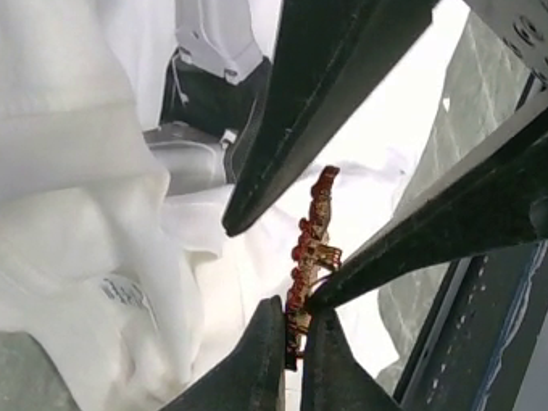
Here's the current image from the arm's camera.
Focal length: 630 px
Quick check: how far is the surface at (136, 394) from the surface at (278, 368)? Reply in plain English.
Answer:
Around 7.3 inches.
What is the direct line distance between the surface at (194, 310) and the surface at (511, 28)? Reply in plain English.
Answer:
~6.7 inches
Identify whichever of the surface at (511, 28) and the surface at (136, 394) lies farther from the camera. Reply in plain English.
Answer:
The surface at (136, 394), I'd say.
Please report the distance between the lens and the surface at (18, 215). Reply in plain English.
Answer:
Its depth is about 7.9 inches.
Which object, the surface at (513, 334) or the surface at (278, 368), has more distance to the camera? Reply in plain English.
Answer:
The surface at (513, 334) is more distant.
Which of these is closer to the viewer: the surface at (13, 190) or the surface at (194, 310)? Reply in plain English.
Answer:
Closer: the surface at (13, 190)
